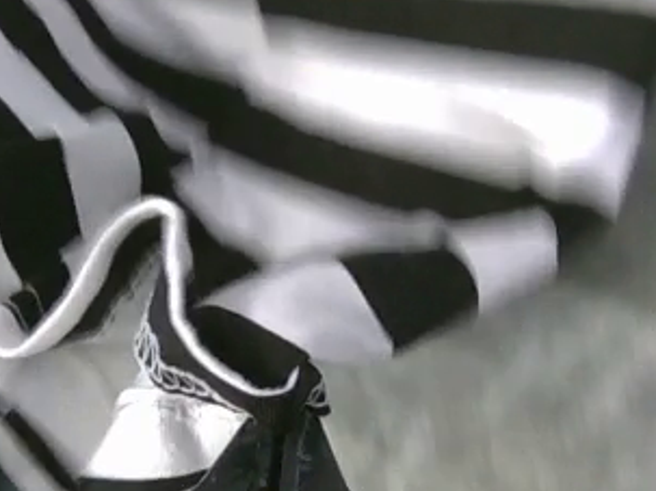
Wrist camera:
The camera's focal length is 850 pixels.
<question>So is the spot at (14, 76) further from the camera than 40 cm, would you say?</question>
<answer>no</answer>
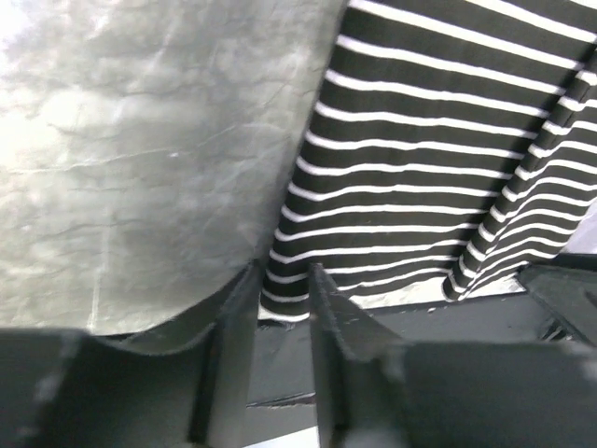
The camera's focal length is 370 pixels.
<question>So is the spot at (555, 138) further from the camera than 30 cm, would you say?</question>
<answer>no</answer>
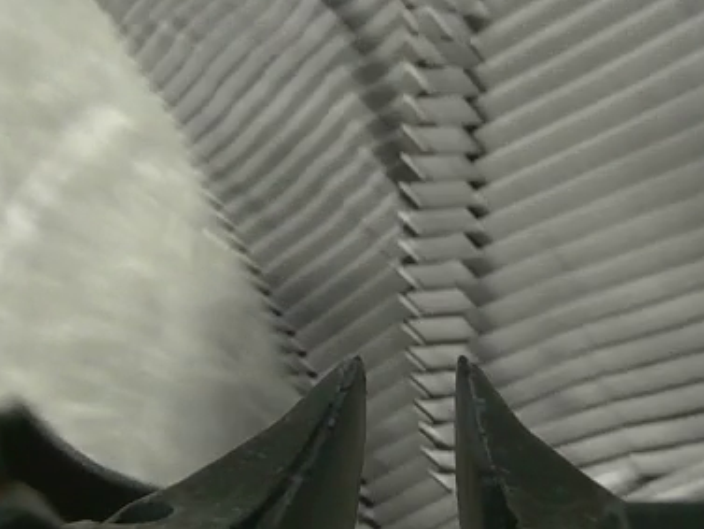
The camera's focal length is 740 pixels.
<question>So is the spot at (258, 386) further from the camera than 59 cm, would you say?</question>
<answer>no</answer>
